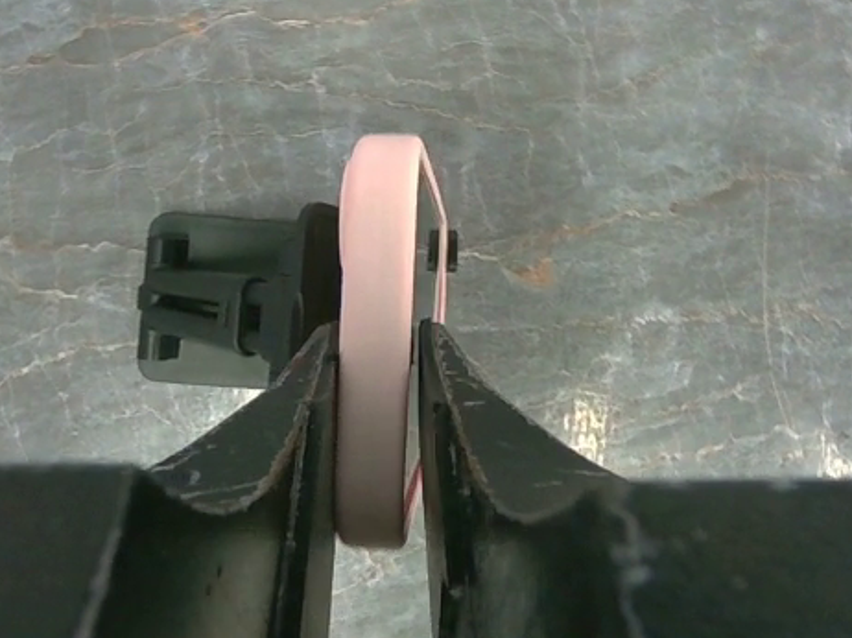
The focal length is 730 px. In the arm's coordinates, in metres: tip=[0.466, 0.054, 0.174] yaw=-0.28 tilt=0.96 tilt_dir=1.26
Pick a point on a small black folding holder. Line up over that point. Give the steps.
Small black folding holder: at (235, 294)
Where the gripper would land: (382, 341)
Offset right in the picture ≈ -0.047 m
Offset up in the picture ≈ 0.011 m
Picture right, in the arm's axes = (cos(yaw), sin(yaw)) = (cos(-0.28), sin(-0.28)) = (0.961, -0.276)
Picture up, in the arm's axes = (-sin(yaw), cos(yaw)) = (0.276, 0.961)
Move = offset right × picture right + offset up × picture up = -0.047 × (0.961, -0.276) + 0.011 × (0.276, 0.961) = (-0.042, 0.024) m
Goal = tip + move = (0.466, 0.054) + (-0.042, 0.024) = (0.424, 0.078) m
Length of the move = √((-0.042)² + 0.024²) = 0.048 m
Lined up already (within 0.02 m)? 0.048 ≥ 0.02, so no
